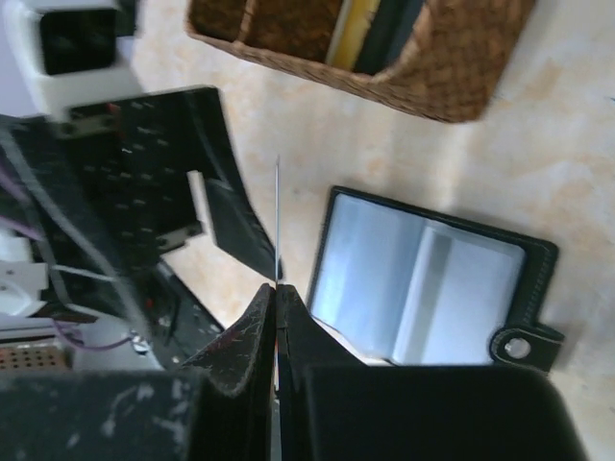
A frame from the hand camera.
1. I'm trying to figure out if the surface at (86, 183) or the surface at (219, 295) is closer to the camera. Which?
surface at (86, 183)
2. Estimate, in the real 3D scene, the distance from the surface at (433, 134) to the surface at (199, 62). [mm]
357
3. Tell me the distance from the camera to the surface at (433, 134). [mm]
263
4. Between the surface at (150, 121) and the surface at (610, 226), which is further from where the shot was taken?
surface at (150, 121)
